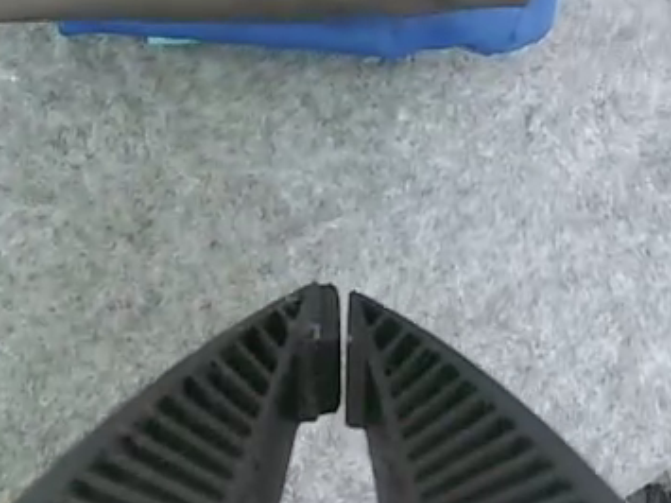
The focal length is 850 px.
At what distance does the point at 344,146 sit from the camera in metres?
0.278

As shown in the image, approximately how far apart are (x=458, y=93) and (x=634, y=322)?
10.5cm

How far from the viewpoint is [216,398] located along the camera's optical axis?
109 millimetres

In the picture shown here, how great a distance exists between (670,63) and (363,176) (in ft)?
0.422

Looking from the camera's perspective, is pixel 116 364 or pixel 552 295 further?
pixel 552 295

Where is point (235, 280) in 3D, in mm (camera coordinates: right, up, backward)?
(-31, -9, -270)

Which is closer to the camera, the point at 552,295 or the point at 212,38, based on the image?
the point at 212,38

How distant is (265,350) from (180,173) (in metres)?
0.153

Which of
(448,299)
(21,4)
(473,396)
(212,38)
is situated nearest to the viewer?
(473,396)

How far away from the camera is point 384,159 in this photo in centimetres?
28.1

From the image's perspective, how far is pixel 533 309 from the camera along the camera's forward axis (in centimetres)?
29.6

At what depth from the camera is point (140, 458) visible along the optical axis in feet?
0.322

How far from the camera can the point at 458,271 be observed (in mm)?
288

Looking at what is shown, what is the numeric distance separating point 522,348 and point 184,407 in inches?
8.16

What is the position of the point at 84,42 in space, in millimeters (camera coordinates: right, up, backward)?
(-75, 63, -257)

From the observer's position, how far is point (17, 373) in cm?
25.5

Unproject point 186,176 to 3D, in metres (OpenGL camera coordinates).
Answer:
(-0.046, 0.023, -0.266)

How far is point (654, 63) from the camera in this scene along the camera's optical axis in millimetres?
307

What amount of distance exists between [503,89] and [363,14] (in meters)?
0.083

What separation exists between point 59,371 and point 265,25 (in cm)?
11.6

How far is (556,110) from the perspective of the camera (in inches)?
11.69

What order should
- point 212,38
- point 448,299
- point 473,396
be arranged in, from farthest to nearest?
point 448,299, point 212,38, point 473,396
